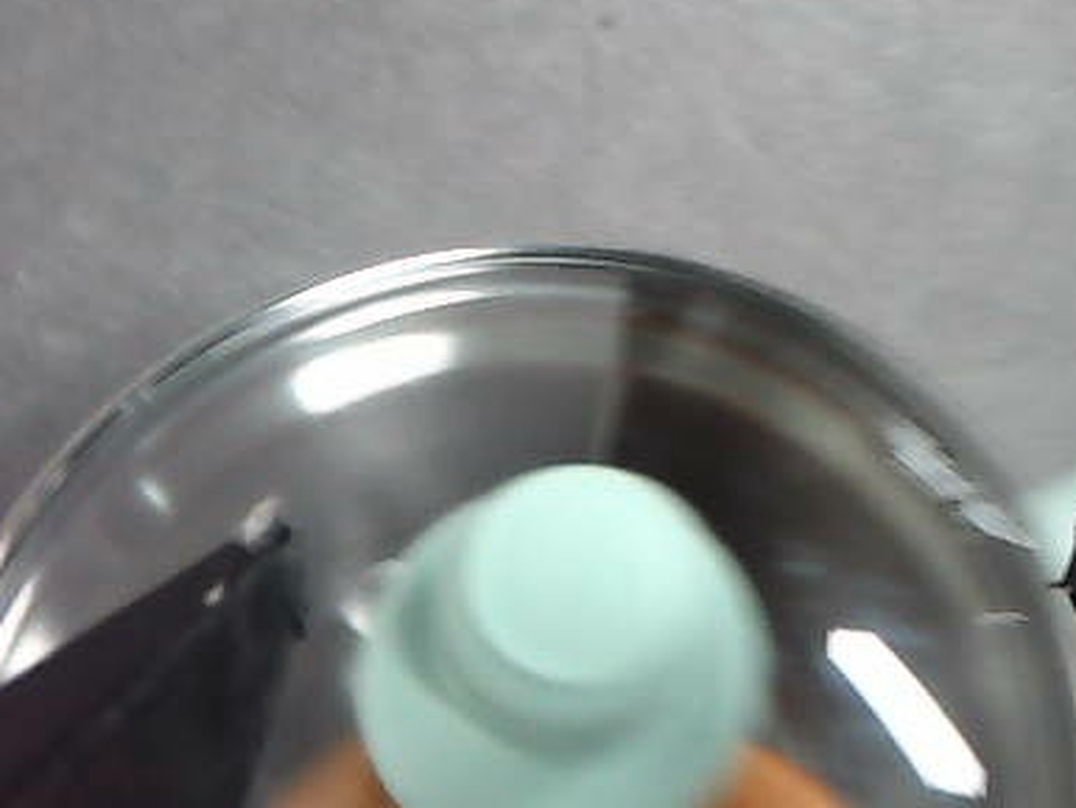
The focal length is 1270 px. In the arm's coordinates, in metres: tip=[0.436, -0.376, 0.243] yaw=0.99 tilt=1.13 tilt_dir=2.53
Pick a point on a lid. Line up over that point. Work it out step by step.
Lid: at (512, 557)
Where the gripper would land: (687, 692)
Gap right in the image: about -0.020 m
Gap up in the image: about 0.008 m
Image right, in the arm's axes = (cos(yaw), sin(yaw)) = (cos(0.99), sin(0.99)) = (0.549, 0.836)
Image up, in the arm's axes = (-sin(yaw), cos(yaw)) = (-0.836, 0.549)
Move = gap right * image right + gap up * image up = -0.020 * (0.549, 0.836) + 0.008 * (-0.836, 0.549) = (-0.018, -0.012) m
Target = tip + move = (0.436, -0.376) + (-0.018, -0.012) = (0.418, -0.388) m
Length of the move = sqrt((-0.018)^2 + (-0.012)^2) = 0.022 m
Lined up already (within 0.02 m)? 0.022 >= 0.02, so no
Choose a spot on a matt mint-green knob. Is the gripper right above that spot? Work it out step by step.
Matt mint-green knob: at (568, 666)
Where the gripper would land: (687, 692)
Gap right in the image: about -0.013 m
Gap up in the image: about -0.002 m
Image right, in the arm's axes = (cos(yaw), sin(yaw)) = (cos(0.99), sin(0.99)) = (0.549, 0.836)
Image up, in the arm's axes = (-sin(yaw), cos(yaw)) = (-0.836, 0.549)
Move = gap right * image right + gap up * image up = -0.013 * (0.549, 0.836) + (-0.002) * (-0.836, 0.549) = (-0.005, -0.012) m
Target = tip + move = (0.436, -0.376) + (-0.005, -0.012) = (0.431, -0.388) m
Length of the move = sqrt((-0.005)^2 + (-0.012)^2) = 0.013 m
Lined up (within 0.02 m)? 0.013 < 0.02, so yes
